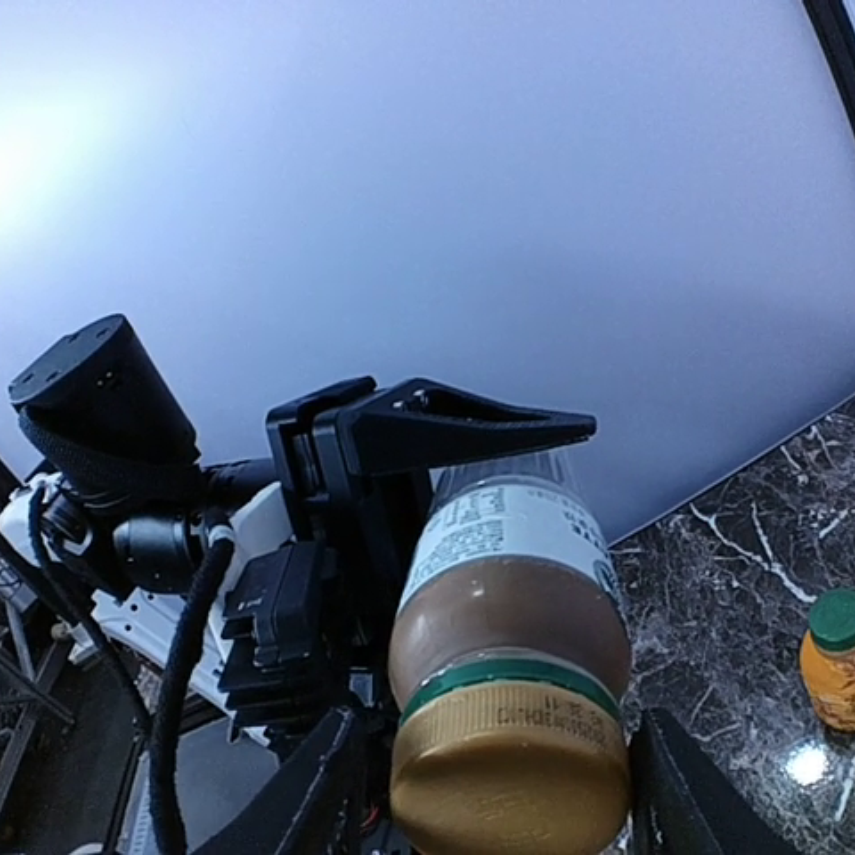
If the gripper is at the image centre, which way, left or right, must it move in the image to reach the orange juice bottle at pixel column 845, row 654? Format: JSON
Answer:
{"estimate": "right"}
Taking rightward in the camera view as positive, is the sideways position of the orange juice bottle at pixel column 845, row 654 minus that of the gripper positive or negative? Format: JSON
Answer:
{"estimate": "positive"}
